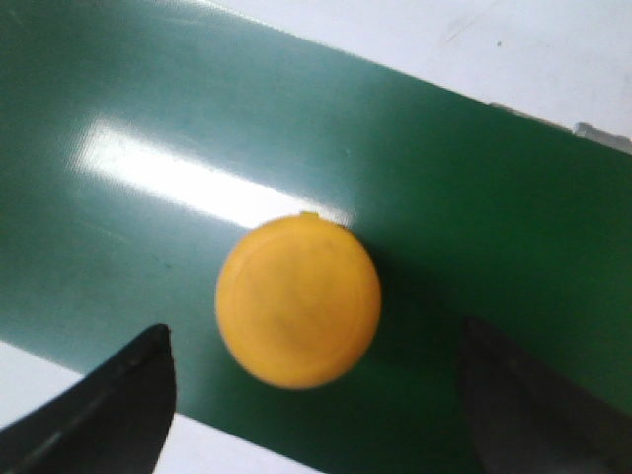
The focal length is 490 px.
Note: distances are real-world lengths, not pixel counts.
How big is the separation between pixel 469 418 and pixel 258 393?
3.72 inches

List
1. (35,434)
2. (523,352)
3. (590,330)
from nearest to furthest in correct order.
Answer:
1. (35,434)
2. (523,352)
3. (590,330)

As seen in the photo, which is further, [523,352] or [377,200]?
[377,200]

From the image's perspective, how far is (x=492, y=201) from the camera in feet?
0.60

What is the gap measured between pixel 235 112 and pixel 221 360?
9.5 centimetres

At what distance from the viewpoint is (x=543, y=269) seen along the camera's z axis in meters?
0.18

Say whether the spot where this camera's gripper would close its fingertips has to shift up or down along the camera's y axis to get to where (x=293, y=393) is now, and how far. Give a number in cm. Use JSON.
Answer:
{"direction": "down", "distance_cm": 3.1}

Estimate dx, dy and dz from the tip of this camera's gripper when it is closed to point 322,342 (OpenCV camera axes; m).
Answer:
(0.000, -0.001, 0.012)

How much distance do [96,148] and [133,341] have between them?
0.11 meters

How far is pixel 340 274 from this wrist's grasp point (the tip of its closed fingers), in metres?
0.03

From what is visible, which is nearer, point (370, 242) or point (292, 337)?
point (292, 337)

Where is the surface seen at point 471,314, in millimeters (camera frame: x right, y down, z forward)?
(59, 33, 182)

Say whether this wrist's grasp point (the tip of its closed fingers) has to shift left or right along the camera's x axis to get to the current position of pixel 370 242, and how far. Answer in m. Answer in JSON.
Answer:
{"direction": "right", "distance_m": 0.019}

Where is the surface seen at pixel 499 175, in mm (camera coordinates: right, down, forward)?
(70, -19, 184)

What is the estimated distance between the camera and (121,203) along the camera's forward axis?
186 mm

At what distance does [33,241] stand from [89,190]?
29 mm

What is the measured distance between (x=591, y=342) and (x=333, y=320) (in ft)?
0.36

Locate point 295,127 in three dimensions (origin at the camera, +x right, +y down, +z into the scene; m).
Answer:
(-0.007, -0.037, 0.186)

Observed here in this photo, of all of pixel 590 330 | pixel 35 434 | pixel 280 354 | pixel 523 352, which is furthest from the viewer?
pixel 590 330

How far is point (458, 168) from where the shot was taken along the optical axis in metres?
0.18

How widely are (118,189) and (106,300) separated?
0.04 m

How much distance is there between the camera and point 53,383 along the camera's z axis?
25.1 cm

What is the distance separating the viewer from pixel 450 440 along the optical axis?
0.18 metres

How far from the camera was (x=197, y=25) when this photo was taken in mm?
189

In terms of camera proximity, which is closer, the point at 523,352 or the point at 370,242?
the point at 523,352

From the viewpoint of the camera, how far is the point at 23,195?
0.614ft

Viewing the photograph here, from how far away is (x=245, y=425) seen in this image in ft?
0.60
